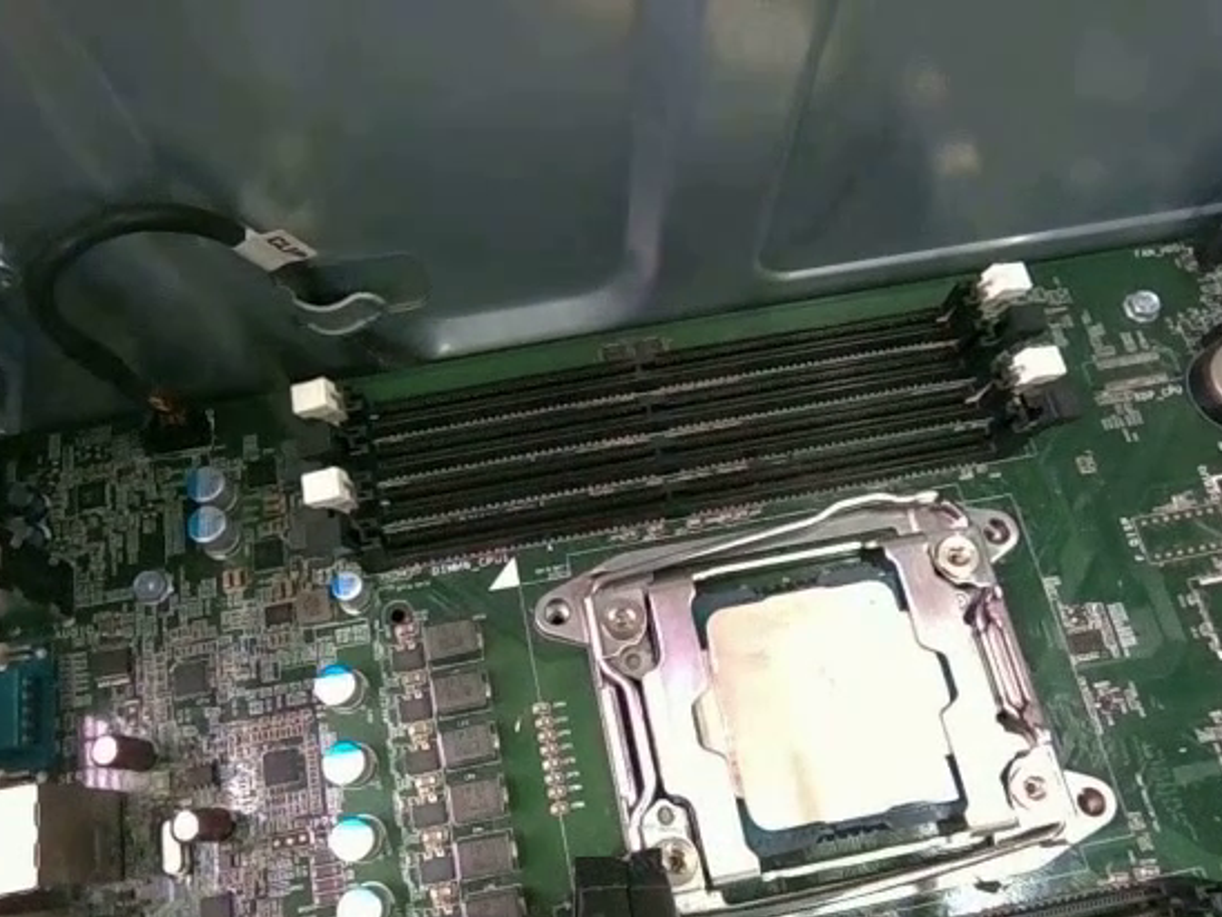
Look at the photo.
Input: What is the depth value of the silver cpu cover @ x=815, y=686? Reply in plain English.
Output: In this image, the depth of the silver cpu cover @ x=815, y=686 is roughly 16.8 cm.
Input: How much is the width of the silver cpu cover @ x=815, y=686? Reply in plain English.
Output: In reality, the silver cpu cover @ x=815, y=686 is 8.3 cm wide.
